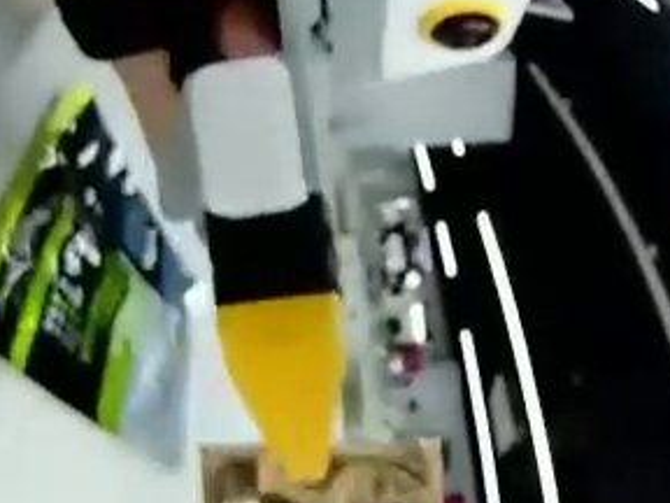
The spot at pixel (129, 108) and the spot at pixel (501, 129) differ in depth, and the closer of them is the spot at pixel (129, 108).
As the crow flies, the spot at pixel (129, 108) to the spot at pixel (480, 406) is 5.20 m.
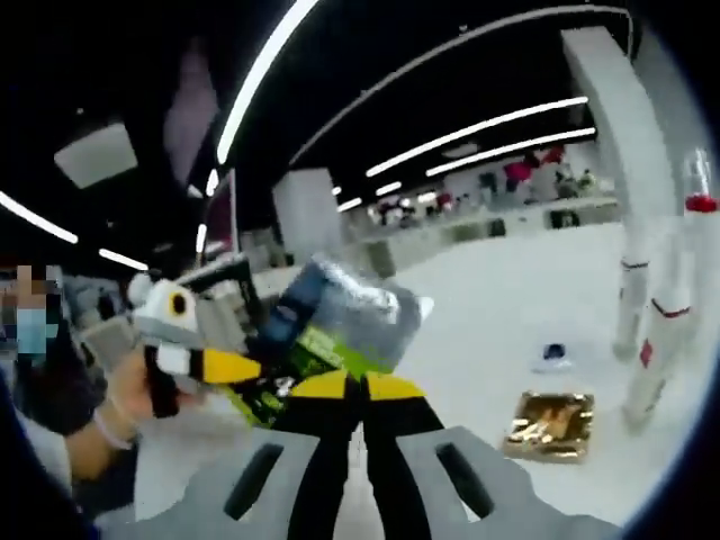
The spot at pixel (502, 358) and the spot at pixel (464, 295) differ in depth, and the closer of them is the spot at pixel (502, 358).
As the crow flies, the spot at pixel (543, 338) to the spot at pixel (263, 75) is 2.53 m.
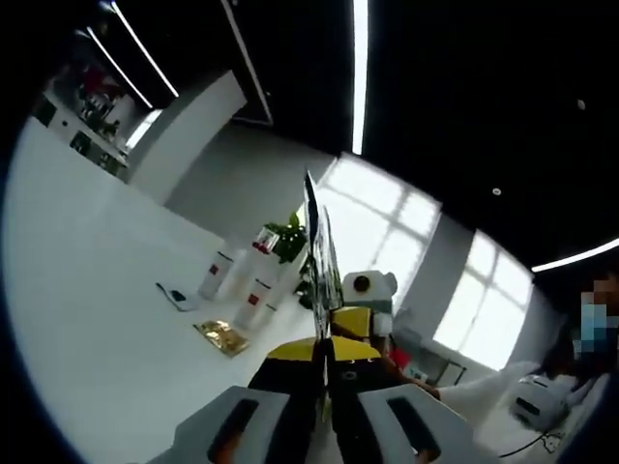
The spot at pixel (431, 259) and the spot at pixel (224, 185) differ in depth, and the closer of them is the spot at pixel (431, 259).
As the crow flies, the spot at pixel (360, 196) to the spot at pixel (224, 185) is 2.02 m.
